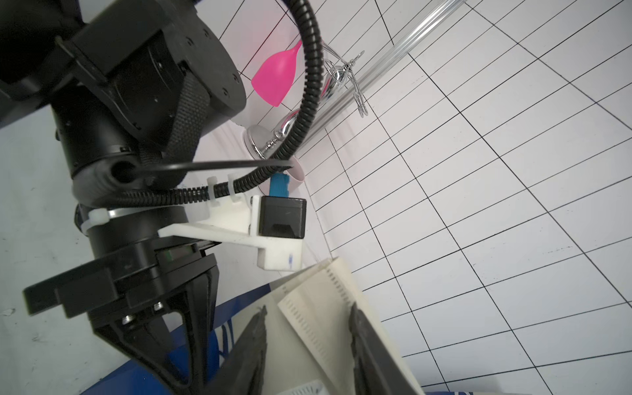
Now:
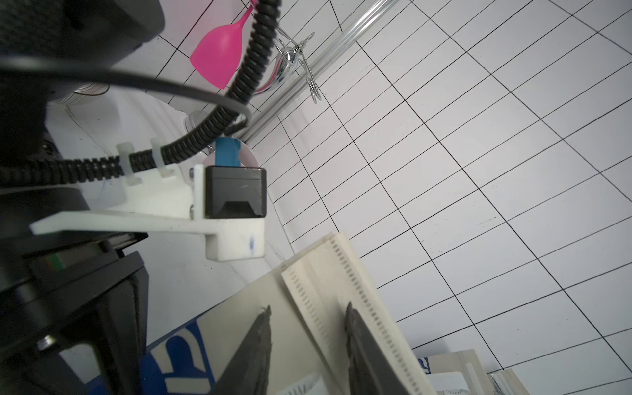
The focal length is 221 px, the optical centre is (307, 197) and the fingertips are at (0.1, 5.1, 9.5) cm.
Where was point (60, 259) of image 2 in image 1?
[170, 254]
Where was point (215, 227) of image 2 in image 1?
[264, 242]
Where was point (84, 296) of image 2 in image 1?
[180, 279]
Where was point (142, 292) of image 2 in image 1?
[214, 284]
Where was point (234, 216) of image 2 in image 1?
[279, 235]
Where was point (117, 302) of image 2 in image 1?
[198, 288]
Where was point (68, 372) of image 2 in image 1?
[166, 331]
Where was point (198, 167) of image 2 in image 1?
[256, 197]
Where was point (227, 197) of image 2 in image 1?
[275, 220]
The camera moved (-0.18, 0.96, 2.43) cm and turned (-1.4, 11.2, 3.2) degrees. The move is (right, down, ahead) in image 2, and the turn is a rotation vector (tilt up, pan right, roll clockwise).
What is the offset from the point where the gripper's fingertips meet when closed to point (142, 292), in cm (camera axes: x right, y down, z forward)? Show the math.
Same point in image 1: (214, 284)
Lens distortion: small
Corrected for the turn = (214, 284) rotated by (1.4, -11.2, -3.2) degrees = (165, 294)
Shift in x = 165 - 142 = 23 px
Pixels from centre = 165 - 307 = -142 px
Depth = (focal length * move right - pixels from centre * move ahead) / shift = (221 * (-0.18) - (-142) * 2.43) / 23 = (-39.78 - (-345.06)) / 23 = 305.28 / 23 = 13.3 cm
Right of the camera: about -9.9 cm
Down from the camera: about 5.3 cm
Offset = (right, down, depth) - fingertips = (-9.9, 5.3, 13.3) - (0.1, 5.1, 9.5) = (-10.0, 0.2, 3.8) cm
Between the fingers? no
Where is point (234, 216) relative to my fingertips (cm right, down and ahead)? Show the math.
Same point in image 1: (279, 235)
Lens distortion: small, but non-square pixels can throw off triangulation
Depth: about 11.9 cm
Right of the camera = (x - centre x) * depth / focal length = (234 - 307) * 11.9 / 221 = -3.9 cm
Down from the camera = (y - centre y) * depth / focal length = (216 - 197) * 11.9 / 221 = 1.0 cm
Offset = (right, down, depth) - fingertips = (-3.9, 1.0, 11.9) - (0.1, 5.1, 9.5) = (-4.0, -4.1, 2.4) cm
Between the fingers? no
